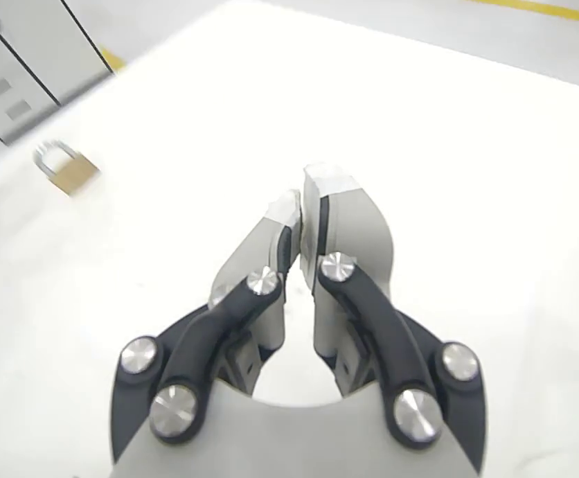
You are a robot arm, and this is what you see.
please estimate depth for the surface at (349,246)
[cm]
10 centimeters.
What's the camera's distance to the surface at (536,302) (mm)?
207 millimeters.
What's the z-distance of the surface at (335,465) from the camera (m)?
0.06 meters.
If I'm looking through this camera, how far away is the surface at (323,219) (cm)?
10 centimeters.
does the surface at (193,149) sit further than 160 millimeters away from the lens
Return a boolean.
True
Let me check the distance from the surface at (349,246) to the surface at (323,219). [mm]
11 millimeters.
